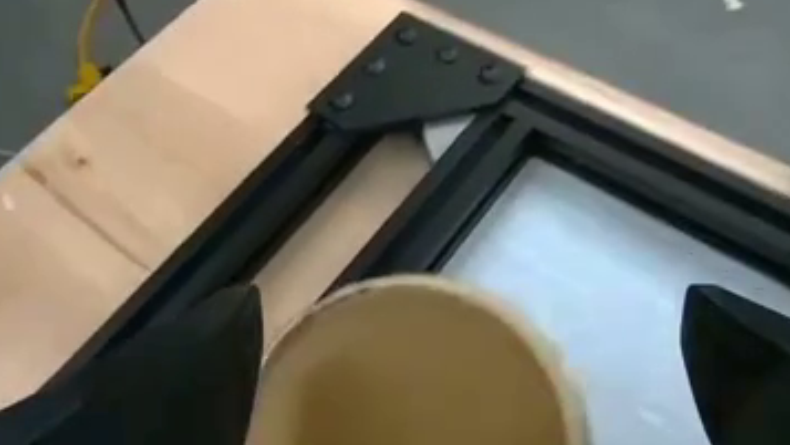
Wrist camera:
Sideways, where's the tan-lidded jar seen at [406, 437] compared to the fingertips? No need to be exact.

Close to 0.01 m to the left.

